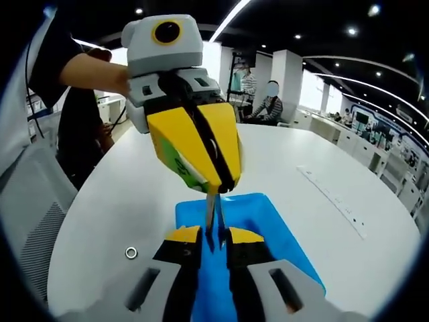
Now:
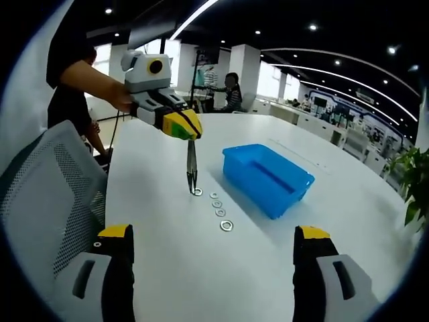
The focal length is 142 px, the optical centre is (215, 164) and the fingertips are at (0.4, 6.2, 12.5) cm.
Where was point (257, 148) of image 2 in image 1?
[256, 200]
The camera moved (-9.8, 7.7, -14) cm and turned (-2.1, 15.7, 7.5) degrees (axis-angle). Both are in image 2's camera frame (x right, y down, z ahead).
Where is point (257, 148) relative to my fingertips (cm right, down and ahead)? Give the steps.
Same point in image 1: (256, 200)
Lens distortion: small
Without the rotation = (256, 200) rotated by (2.1, -15.7, -7.5) degrees = (220, 190)
Disparity in y = 190 - 148 = 42 px
Pixels from centre = 190 - 164 = 26 px
Depth = (focal length * move down - pixels from centre * move ahead) / disparity = (142 * 7.7 - 26 * (-14)) / 42 = (1093.4 - (-364)) / 42 = 1457.4 / 42 = 34.7 cm
Right of the camera ≈ 10.6 cm
Down from the camera ≈ -4.0 cm
Offset = (right, down, depth) - fingertips = (10.6, -4.0, 34.7) - (0.4, 6.2, 12.5) = (10.2, -10.2, 22.2) cm
Is that point where the fingertips would close? no
